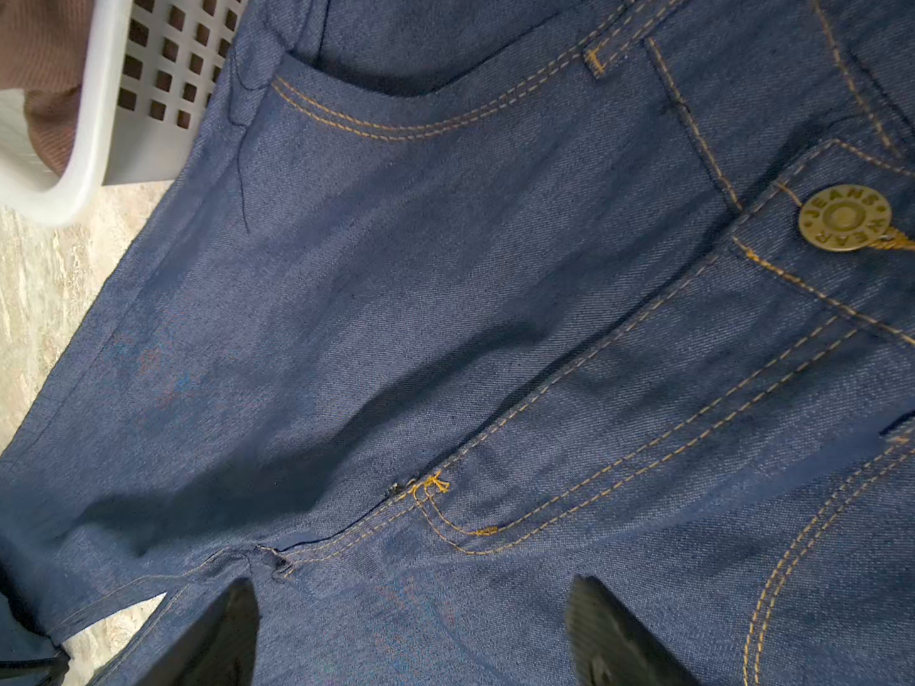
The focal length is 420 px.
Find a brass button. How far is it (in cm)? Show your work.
Position in the image: (844, 214)
Edge pixels: (844, 184), (844, 251)
Apparent size = 251 - 184 = 67 px
Physical size ≈ 2.0 cm
Depth = focal length * physical size / apparent size = 420 * 2.0 / 67 = 12.5 cm
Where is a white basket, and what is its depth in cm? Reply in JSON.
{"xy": [162, 34], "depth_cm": 15.8}
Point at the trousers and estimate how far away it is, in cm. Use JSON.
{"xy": [476, 348], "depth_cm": 19.7}
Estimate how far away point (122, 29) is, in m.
0.14
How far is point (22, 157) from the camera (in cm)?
18.3
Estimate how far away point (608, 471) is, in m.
0.16
